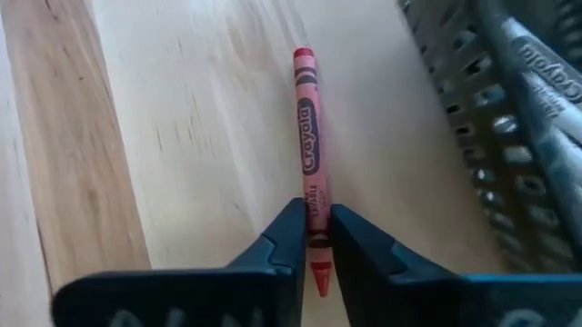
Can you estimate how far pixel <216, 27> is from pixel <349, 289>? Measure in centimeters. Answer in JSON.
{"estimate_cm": 11}
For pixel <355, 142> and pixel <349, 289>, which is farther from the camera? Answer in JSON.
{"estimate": "pixel <355, 142>"}
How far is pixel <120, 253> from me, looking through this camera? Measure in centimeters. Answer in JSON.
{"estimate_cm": 11}
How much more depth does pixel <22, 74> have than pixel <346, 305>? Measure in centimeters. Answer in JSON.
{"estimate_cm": 4}
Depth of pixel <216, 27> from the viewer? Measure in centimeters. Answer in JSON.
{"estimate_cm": 12}
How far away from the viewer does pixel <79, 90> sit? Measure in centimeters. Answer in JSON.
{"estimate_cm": 13}
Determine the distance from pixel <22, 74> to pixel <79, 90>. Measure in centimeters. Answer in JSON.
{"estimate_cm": 3}
